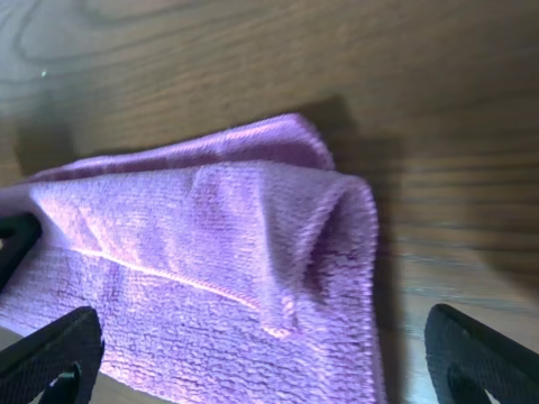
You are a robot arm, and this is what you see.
If I wanted my jaws lined up with the purple cloth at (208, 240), how far would I slide sideways?
(a) right by 2.2 centimeters
(b) left by 2.2 centimeters
(b)
How far should the end effector advance along its axis to be level with the purple cloth?
(a) 4.4 centimeters
(b) 2.1 centimeters
(c) 6.4 centimeters
(d) 3.1 centimeters
(c)
